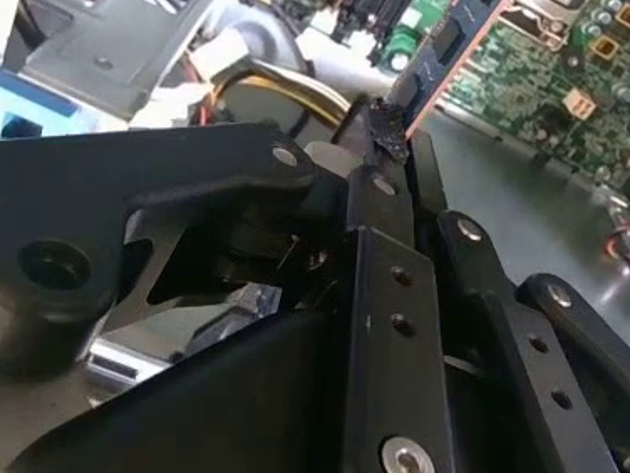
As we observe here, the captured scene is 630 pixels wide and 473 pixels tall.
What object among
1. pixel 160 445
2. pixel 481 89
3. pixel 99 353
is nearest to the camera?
pixel 160 445

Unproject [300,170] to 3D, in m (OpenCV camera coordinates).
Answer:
(-0.002, -0.011, 0.111)

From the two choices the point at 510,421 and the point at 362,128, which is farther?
the point at 362,128

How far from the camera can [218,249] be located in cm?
10.9

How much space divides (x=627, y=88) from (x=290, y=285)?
10.73 inches

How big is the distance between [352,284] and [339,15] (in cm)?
23.9

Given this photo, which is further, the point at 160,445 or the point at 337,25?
the point at 337,25

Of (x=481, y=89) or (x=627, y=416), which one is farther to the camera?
(x=481, y=89)

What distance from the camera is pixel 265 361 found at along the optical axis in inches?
3.08

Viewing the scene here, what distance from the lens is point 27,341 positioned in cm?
6.9

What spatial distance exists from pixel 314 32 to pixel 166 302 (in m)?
0.249

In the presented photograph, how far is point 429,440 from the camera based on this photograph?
2.70 inches

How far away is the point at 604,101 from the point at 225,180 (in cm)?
28.9

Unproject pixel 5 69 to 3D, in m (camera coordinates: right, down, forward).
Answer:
(-0.086, -0.047, 0.186)

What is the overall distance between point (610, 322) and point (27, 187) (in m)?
0.241

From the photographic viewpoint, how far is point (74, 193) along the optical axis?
0.270 feet

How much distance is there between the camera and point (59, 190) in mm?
82

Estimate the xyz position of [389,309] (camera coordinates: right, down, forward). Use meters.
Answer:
(0.010, 0.009, 0.085)

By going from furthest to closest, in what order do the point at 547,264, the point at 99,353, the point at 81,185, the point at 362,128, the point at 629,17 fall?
the point at 629,17 > the point at 547,264 > the point at 99,353 > the point at 362,128 > the point at 81,185

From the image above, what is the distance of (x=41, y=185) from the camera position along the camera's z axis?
81 millimetres

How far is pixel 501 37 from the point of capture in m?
0.315

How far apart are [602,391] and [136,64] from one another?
0.583ft

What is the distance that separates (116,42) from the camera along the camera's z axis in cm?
22.6
